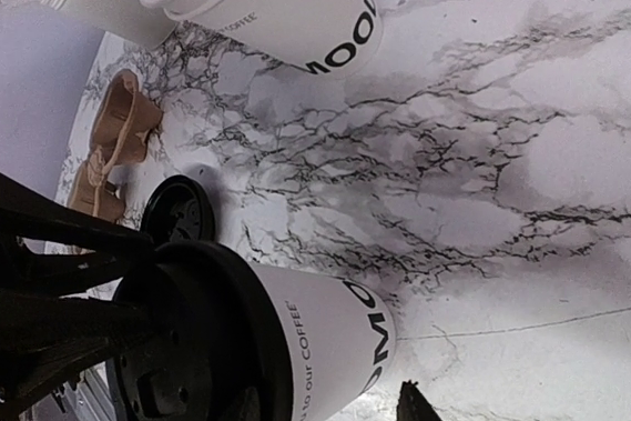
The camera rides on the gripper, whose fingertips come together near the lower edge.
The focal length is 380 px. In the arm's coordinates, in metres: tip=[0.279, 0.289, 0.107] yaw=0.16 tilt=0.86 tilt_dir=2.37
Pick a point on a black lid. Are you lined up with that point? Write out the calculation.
Black lid: at (180, 210)
Going straight down, the gripper lands at: (442, 350)
Error right in the picture ≈ -0.212 m
Error up in the picture ≈ 0.096 m
Picture right, in the arm's axes = (cos(yaw), sin(yaw)) = (cos(0.16), sin(0.16)) = (0.987, 0.159)
Picture up, in the arm's axes = (-sin(yaw), cos(yaw)) = (-0.159, 0.987)
Move = error right · picture right + error up · picture up = -0.212 · (0.987, 0.159) + 0.096 · (-0.159, 0.987) = (-0.225, 0.061) m
Target = tip + move = (0.279, 0.289) + (-0.225, 0.061) = (0.054, 0.350) m
Length of the move = √((-0.225)² + 0.061²) = 0.233 m
Lined up (within 0.02 m)? 0.233 ≥ 0.02, so no
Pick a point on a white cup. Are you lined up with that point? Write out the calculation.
White cup: at (295, 4)
Going straight down, the gripper lands at: (442, 350)
Error right in the picture ≈ -0.031 m
Error up in the picture ≈ 0.159 m
Picture right, in the arm's axes = (cos(yaw), sin(yaw)) = (cos(0.16), sin(0.16)) = (0.987, 0.159)
Picture up, in the arm's axes = (-sin(yaw), cos(yaw)) = (-0.159, 0.987)
Move = error right · picture right + error up · picture up = -0.031 · (0.987, 0.159) + 0.159 · (-0.159, 0.987) = (-0.056, 0.152) m
Target = tip + move = (0.279, 0.289) + (-0.056, 0.152) = (0.223, 0.441) m
Length of the move = √((-0.056)² + 0.152²) = 0.162 m
Lined up (within 0.02 m)? 0.162 ≥ 0.02, so no
